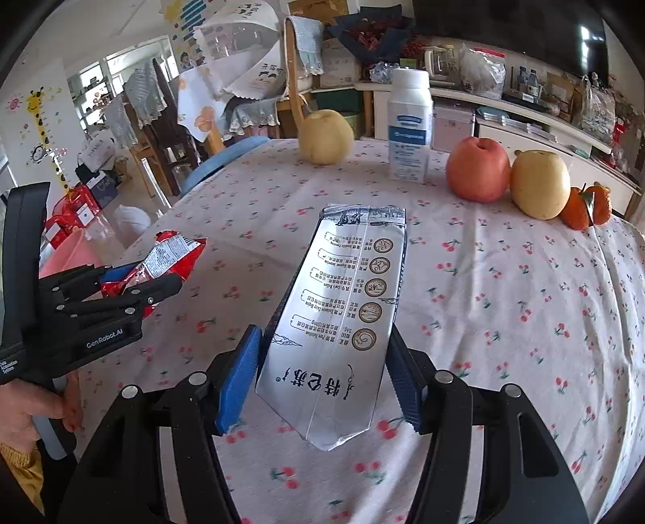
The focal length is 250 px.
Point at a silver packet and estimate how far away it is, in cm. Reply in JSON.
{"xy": [343, 315], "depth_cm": 11.4}
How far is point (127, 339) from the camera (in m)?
0.110
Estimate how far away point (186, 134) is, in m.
1.091
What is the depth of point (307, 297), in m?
0.121
